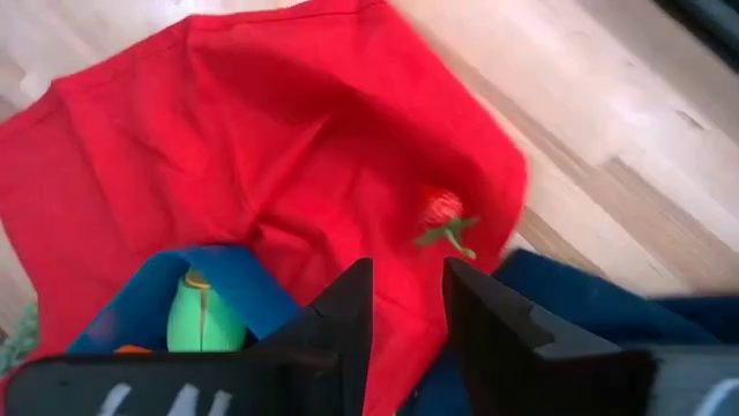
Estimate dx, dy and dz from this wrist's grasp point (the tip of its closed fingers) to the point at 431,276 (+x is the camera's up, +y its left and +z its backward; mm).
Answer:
(-24, -24, -127)

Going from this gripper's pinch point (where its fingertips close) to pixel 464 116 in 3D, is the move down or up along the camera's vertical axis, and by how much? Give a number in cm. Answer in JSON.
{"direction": "up", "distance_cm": 7.0}

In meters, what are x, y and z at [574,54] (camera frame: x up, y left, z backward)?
(0.088, -0.112, -0.211)

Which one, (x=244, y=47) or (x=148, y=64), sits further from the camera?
(x=148, y=64)

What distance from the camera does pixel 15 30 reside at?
0.916 feet

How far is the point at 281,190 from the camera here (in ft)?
0.807

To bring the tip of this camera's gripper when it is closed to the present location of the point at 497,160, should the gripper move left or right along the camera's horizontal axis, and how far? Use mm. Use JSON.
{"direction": "right", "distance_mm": 55}

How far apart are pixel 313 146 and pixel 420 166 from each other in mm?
69

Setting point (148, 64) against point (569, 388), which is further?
point (148, 64)

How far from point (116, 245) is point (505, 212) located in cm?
27.8

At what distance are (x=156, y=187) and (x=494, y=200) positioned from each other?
23.0 cm

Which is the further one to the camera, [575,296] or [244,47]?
[244,47]

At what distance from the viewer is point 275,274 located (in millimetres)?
259

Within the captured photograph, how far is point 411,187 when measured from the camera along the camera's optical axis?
231 millimetres

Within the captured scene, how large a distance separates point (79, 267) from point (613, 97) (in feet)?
1.273

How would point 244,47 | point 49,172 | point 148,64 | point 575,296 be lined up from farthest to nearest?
1. point 49,172
2. point 148,64
3. point 244,47
4. point 575,296

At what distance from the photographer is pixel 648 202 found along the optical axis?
21.2 centimetres

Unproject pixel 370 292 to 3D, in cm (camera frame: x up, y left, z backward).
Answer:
(-2.0, 0.2, -8.8)

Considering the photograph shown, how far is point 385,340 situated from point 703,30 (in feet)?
0.829

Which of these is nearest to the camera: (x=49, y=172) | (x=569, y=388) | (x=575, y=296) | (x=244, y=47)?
(x=569, y=388)

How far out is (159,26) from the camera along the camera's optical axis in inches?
10.11

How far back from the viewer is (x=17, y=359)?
0.991 feet

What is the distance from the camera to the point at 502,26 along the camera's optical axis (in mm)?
216

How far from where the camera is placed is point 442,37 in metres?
0.223

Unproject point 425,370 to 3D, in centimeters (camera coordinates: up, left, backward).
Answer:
(-10.6, -3.2, -24.6)

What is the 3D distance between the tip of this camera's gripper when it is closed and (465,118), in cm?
12.5

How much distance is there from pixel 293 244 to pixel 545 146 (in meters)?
0.170
